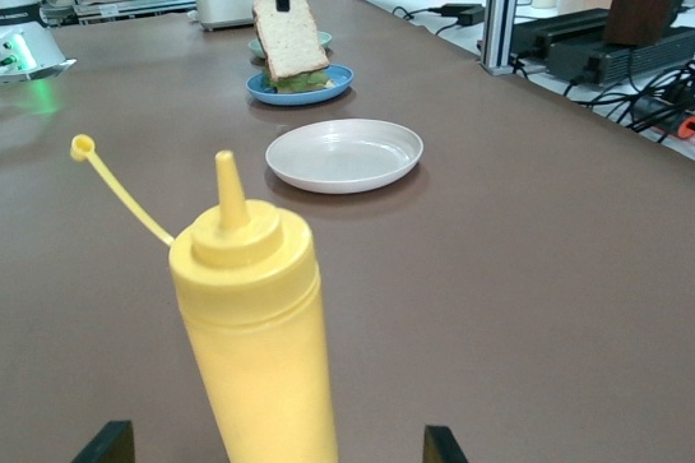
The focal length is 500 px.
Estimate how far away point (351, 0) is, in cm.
176.9
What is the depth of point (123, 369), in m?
0.376
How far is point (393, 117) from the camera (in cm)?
76.7
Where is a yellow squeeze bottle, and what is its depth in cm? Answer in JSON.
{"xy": [245, 273], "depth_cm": 18.5}
